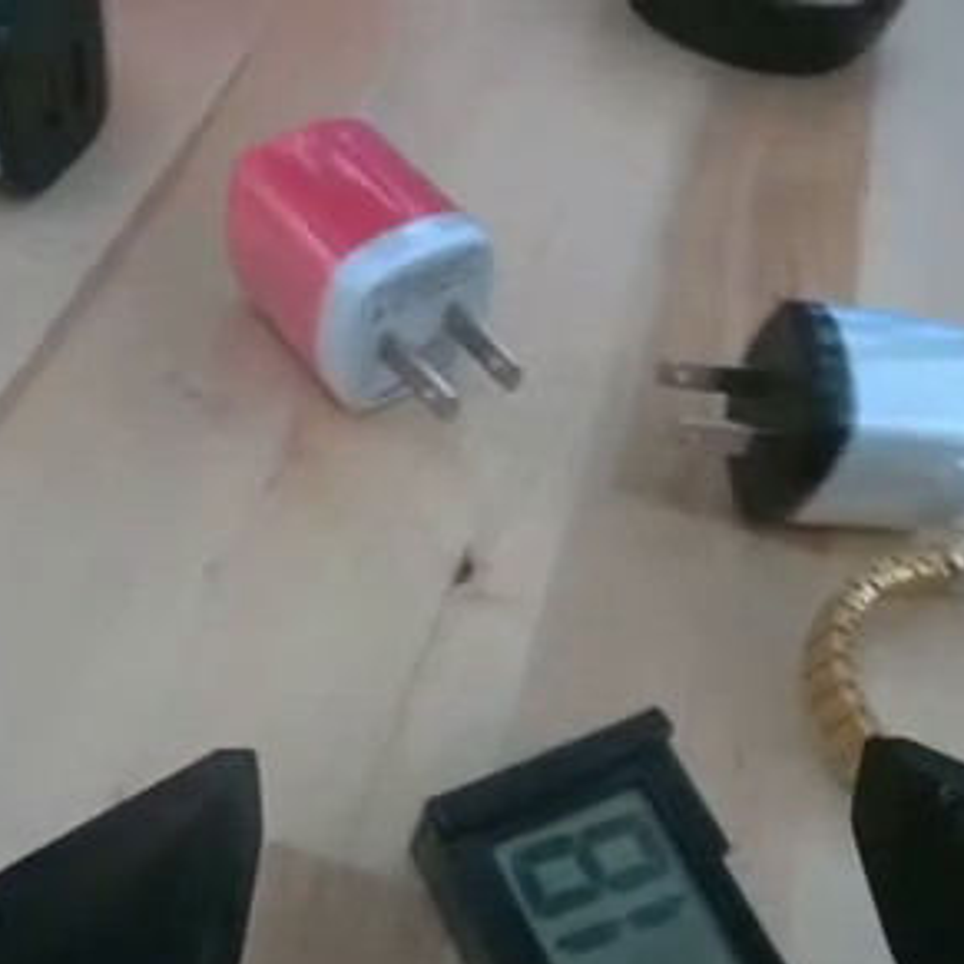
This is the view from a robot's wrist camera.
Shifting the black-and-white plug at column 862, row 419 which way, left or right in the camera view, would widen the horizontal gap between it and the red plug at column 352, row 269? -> right
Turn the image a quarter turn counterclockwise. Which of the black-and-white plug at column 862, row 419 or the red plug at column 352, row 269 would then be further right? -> the black-and-white plug
